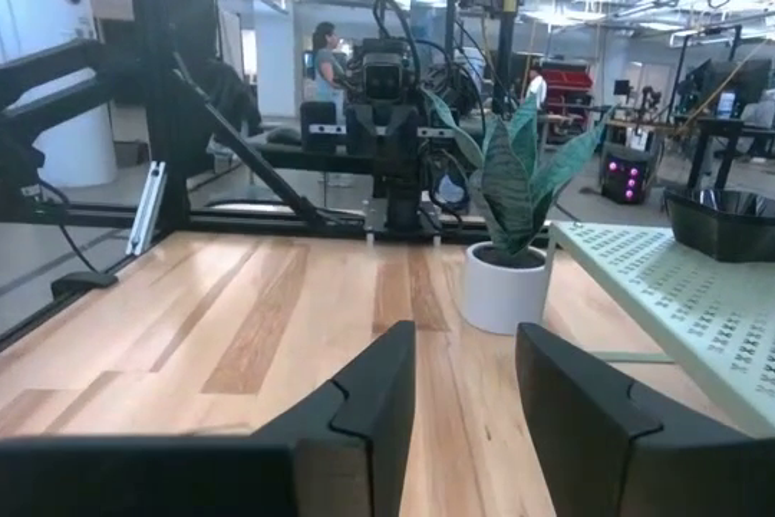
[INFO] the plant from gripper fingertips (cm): 35
